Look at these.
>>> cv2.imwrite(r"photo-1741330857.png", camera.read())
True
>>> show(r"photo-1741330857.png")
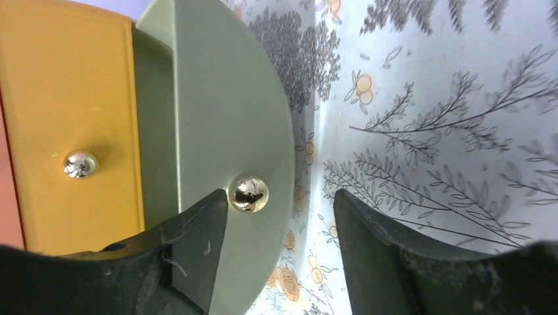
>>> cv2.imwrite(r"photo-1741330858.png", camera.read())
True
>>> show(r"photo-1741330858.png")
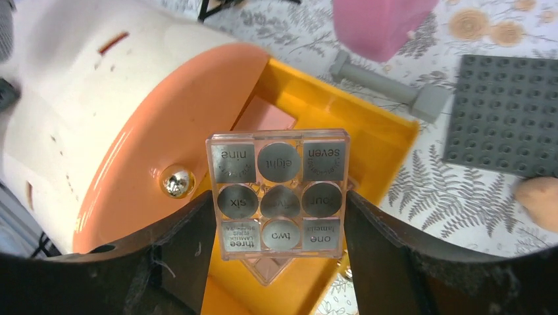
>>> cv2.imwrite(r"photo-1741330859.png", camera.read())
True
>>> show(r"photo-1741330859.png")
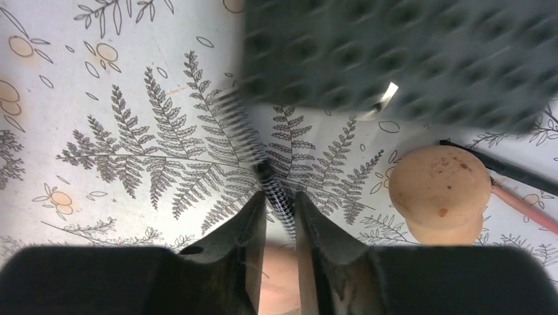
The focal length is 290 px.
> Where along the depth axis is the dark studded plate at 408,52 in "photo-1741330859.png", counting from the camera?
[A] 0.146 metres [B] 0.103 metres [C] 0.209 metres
[B]
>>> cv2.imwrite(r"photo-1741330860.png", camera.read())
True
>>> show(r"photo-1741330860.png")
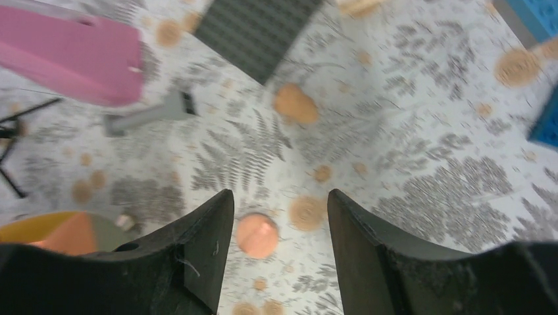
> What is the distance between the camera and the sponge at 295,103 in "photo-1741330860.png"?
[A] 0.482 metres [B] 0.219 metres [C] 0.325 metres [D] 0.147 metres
[C]
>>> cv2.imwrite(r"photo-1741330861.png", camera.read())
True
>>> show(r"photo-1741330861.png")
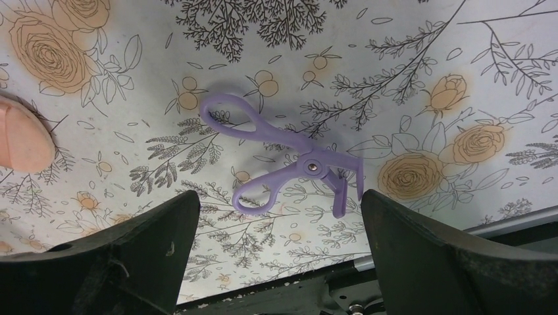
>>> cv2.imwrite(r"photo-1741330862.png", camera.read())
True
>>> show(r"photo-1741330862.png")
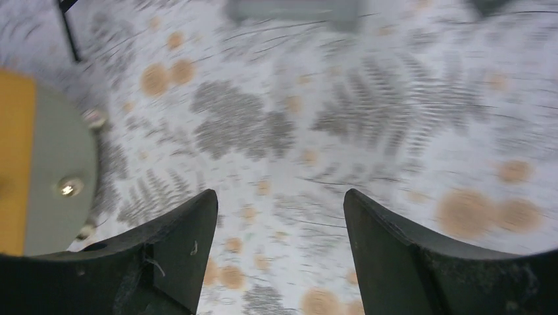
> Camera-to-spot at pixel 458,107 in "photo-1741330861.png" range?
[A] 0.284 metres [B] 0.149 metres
[B]
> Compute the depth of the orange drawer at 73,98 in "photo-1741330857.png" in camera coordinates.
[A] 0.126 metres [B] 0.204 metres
[B]
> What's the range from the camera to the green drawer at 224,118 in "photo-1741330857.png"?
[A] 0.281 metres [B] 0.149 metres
[B]
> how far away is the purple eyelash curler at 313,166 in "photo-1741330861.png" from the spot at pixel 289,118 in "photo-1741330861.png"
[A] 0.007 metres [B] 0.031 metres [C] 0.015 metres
[B]
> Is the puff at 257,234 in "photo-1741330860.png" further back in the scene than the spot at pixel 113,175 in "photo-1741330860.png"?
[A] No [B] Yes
[A]
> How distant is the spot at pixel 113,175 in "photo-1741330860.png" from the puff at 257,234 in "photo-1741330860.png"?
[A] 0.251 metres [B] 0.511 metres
[A]
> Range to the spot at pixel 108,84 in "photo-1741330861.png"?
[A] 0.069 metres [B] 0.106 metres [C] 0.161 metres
[C]
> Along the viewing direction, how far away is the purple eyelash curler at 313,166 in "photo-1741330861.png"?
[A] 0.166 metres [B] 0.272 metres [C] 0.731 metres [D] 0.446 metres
[A]
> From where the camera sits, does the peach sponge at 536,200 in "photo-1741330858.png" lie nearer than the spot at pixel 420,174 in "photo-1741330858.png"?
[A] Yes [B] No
[A]
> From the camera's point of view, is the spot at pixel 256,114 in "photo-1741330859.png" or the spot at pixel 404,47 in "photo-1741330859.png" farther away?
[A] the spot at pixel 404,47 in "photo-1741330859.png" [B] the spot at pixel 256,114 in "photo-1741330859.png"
[B]
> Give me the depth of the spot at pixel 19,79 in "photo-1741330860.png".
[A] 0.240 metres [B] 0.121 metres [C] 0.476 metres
[C]
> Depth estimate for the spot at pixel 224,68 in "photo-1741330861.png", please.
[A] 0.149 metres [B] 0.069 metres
[A]
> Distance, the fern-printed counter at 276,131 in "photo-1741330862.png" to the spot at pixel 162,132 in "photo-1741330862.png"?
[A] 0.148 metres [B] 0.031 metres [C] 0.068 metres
[A]
